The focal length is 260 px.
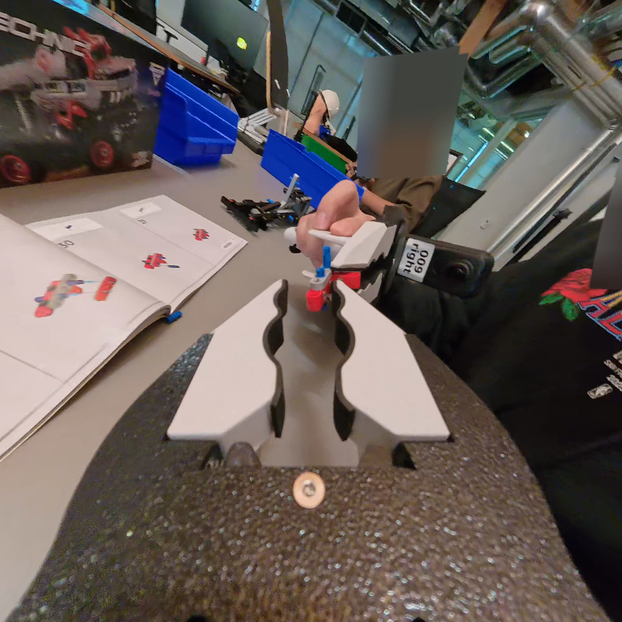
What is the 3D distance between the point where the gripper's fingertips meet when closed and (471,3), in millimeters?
5118

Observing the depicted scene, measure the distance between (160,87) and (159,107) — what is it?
0.023m

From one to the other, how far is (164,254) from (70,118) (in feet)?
0.488

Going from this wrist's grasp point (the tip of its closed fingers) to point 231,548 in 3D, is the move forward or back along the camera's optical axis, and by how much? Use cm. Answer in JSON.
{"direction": "back", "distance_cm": 11.0}

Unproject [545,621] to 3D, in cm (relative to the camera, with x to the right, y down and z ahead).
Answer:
(3.3, 4.4, 3.7)

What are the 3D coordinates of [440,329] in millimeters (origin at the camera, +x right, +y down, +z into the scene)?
(198, 28, 399)

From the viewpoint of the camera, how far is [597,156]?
113.19 inches

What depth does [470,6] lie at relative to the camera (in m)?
3.162

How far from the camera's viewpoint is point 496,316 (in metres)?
0.340

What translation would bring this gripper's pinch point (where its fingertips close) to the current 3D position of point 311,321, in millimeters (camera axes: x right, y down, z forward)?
(1, 27, 165)

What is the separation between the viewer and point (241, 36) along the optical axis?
444.2cm

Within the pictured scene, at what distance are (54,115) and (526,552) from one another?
0.393 m

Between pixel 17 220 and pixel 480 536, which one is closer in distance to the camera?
pixel 480 536

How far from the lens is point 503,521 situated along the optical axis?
0.049 metres

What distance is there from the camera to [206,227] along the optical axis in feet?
1.153

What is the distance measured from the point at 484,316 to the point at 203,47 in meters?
6.821

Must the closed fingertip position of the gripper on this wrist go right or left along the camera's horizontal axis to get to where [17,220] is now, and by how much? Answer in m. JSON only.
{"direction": "left", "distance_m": 0.236}

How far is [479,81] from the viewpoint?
3868mm

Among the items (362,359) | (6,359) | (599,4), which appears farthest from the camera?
(599,4)

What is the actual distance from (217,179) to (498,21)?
451.7cm

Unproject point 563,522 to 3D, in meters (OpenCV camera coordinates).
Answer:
(0.182, 0.153, 0.188)

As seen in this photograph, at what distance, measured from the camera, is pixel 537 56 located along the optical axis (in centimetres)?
265.0

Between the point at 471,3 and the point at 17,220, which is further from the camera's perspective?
the point at 471,3

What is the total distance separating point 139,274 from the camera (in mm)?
227

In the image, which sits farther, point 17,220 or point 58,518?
point 17,220

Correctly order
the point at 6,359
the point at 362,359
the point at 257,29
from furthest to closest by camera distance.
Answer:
the point at 257,29 → the point at 6,359 → the point at 362,359

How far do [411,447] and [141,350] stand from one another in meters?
0.189
